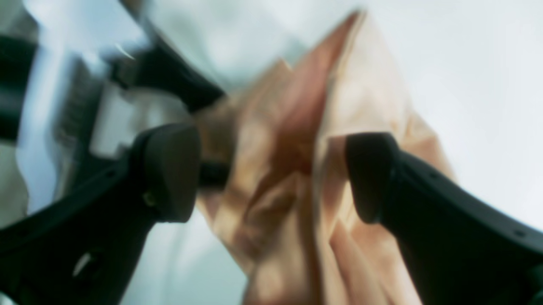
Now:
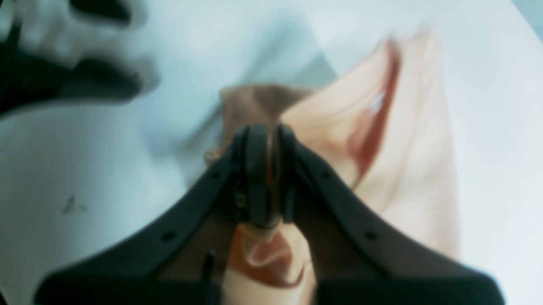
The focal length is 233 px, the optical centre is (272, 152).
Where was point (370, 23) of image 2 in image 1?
out of view
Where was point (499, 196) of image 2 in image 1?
[497, 94]
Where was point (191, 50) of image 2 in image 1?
out of view
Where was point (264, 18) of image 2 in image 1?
out of view
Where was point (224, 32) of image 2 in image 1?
out of view
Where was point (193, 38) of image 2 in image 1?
out of view
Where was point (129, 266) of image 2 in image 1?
on the gripper
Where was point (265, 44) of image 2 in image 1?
out of view
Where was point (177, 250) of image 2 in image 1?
on the gripper
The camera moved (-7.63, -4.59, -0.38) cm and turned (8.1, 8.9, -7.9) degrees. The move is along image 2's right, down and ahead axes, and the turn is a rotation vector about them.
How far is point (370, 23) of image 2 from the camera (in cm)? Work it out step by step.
Same point in image 1: out of view, so can't triangulate
Depth ≈ 29.4 cm
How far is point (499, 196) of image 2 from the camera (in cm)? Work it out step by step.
Same point in image 1: (497, 94)
Lens distortion: small
With the camera's turn undone = (497, 94) rotated by (-8.1, -8.9, 7.9) degrees = (436, 158)
Parallax in x = 436 − 499 = -63 px
Pixels from centre = 436 − 272 = 164 px
Depth = (focal length × move right − pixels from centre × move ahead) ÷ parallax = (233 × (-7.63) − 164 × (-0.38)) ÷ (-63) = (-1777.79 − (-62.32)) ÷ (-63) = -1715.47 ÷ (-63) = 27.2 cm
